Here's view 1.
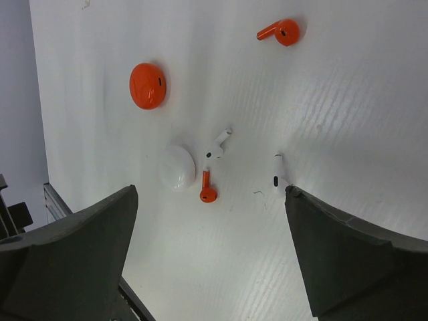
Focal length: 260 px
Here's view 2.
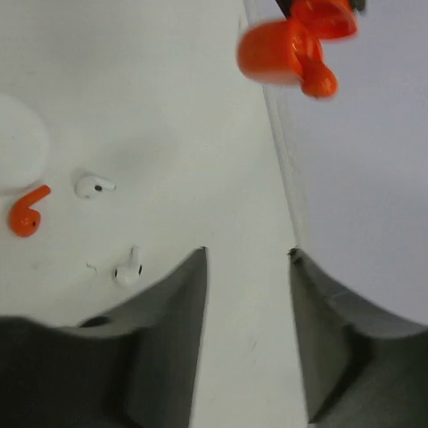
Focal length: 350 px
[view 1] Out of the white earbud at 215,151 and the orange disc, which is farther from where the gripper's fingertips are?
the orange disc
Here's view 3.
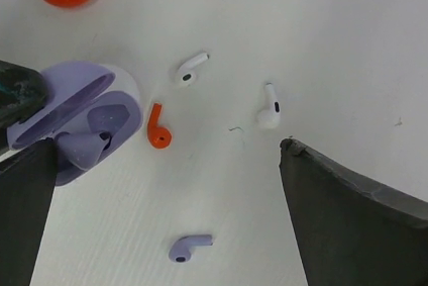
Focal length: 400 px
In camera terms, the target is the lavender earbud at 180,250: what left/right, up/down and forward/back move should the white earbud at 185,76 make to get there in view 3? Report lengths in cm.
0.4 cm left, 11.9 cm down and 0.9 cm back
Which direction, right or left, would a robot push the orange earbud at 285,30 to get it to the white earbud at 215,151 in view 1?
left
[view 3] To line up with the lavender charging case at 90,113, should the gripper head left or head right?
left
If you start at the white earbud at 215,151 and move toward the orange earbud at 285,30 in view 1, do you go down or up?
up
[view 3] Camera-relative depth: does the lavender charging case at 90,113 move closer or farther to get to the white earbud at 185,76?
farther
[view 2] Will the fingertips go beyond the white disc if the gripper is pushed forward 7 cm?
yes
